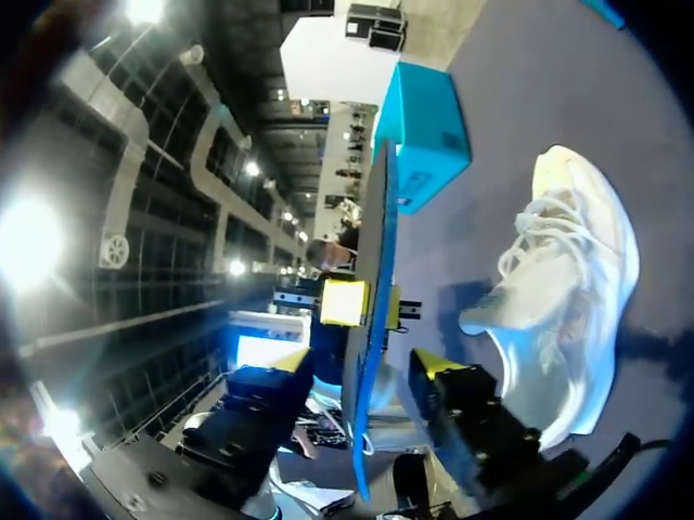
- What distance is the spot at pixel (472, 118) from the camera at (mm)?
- Approx. 347 mm
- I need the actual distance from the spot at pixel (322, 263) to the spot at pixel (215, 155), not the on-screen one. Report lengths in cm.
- Approx. 583.1 cm
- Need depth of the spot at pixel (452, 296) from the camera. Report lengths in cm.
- Approx. 44.5 cm
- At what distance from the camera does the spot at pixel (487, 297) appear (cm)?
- Approx. 12.9 cm
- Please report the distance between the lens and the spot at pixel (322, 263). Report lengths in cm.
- Approx. 150.7 cm
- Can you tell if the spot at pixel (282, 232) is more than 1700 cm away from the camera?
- No
